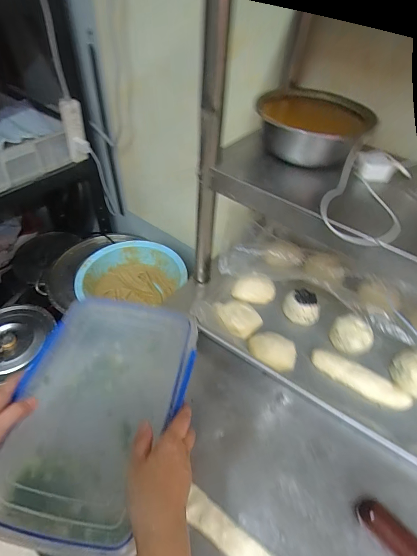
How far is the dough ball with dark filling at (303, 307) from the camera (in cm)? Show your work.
Edges: (302, 288), (302, 326)
Actual span ≈ 8.1 cm
Span in the image = 326 - 288 = 38 px
Focal length ≈ 310 px
Depth = focal length × actual span / span in the image = 310 × 8.1 / 38 = 66.1 cm
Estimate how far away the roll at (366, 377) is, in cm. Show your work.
Edges: (312, 352), (410, 407)
Actual span ≈ 20.9 cm
Span in the image = √((410 - 312)² + (407 - 352)²) = 112 px
Depth = focal length × actual span / span in the image = 310 × 20.9 / 112 = 57.8 cm
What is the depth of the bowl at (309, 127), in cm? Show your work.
Edges: (255, 103), (376, 124)
Actual span ≈ 22.3 cm
Span in the image = √((376 - 255)² + (124 - 103)²) = 123 px
Depth = focal length × actual span / span in the image = 310 × 22.3 / 123 = 56.2 cm
